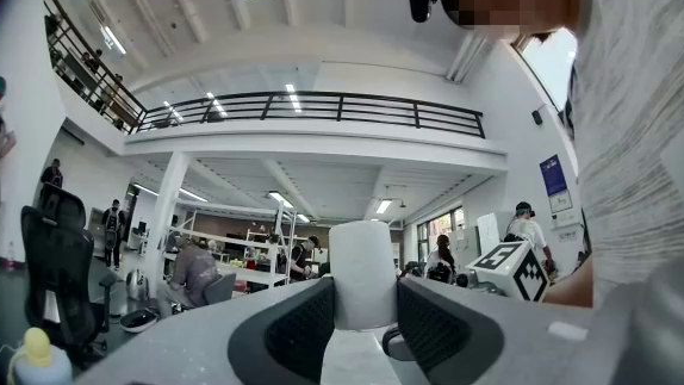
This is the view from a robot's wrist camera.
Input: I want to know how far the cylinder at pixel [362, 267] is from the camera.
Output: It's roughly 10.7 centimetres from the lens.
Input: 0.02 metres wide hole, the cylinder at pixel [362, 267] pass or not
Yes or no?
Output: no
